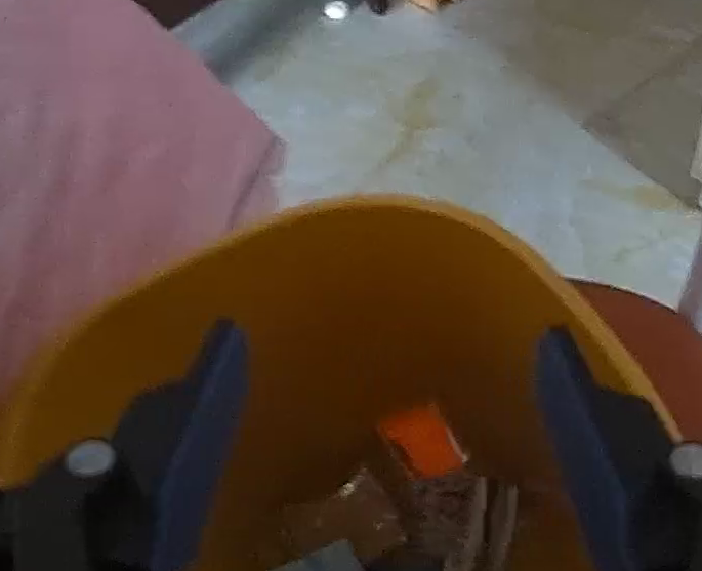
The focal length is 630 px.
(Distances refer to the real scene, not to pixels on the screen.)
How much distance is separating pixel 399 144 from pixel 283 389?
91.4 cm

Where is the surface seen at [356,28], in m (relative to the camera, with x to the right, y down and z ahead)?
(0.008, -0.610, 1.419)

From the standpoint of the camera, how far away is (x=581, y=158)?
105.0 cm

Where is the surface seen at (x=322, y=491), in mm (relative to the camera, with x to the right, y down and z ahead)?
(-19, 131, 386)

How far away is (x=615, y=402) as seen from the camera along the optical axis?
91mm

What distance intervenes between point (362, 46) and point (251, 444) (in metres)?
1.203

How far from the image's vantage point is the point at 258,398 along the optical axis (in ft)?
1.055

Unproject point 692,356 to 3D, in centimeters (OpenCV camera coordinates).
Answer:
(22.6, 5.4, 38.0)

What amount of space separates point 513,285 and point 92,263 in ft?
0.644

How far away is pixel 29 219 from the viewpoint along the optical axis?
24.3cm

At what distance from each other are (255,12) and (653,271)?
3.914 ft

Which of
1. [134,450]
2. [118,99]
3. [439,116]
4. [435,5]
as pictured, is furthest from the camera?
[435,5]

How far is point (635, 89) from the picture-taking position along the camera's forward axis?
111.3 centimetres

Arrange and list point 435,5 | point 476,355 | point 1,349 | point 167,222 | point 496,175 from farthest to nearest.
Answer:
point 435,5
point 496,175
point 167,222
point 476,355
point 1,349

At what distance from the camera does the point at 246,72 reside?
55.25 inches

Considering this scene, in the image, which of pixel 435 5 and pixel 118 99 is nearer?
pixel 118 99

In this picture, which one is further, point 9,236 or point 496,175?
point 496,175

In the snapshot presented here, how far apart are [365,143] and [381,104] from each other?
0.364ft

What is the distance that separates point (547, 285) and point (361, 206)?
77 mm

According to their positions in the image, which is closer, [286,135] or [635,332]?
[635,332]

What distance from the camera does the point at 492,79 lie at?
1217 mm

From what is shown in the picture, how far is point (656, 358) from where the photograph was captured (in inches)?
15.02

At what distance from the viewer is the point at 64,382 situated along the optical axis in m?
0.231
